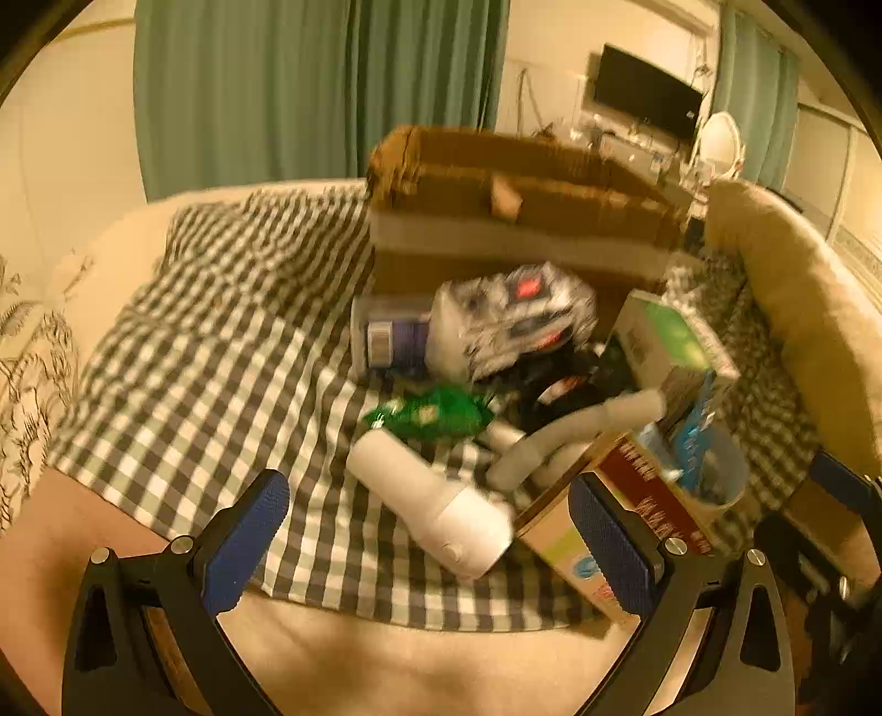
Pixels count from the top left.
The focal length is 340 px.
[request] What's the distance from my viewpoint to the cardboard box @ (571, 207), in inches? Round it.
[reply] 8
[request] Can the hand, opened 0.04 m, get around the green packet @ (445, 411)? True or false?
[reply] True.
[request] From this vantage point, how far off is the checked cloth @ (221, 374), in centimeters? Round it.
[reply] 19
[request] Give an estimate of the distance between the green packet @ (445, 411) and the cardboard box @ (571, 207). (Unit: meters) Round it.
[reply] 0.16
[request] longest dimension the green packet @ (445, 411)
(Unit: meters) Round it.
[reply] 0.08
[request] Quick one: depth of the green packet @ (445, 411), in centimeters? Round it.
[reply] 20
